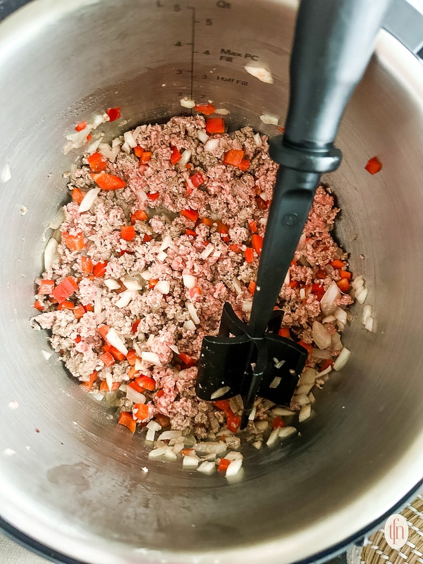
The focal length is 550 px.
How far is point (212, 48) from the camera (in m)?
0.272
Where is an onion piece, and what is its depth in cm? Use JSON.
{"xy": [330, 299], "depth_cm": 32.3}
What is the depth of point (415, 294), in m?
0.271
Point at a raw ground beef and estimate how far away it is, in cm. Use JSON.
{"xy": [169, 262], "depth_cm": 33.3}
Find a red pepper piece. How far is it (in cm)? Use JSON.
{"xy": [107, 181], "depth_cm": 32.6}
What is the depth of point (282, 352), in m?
0.293
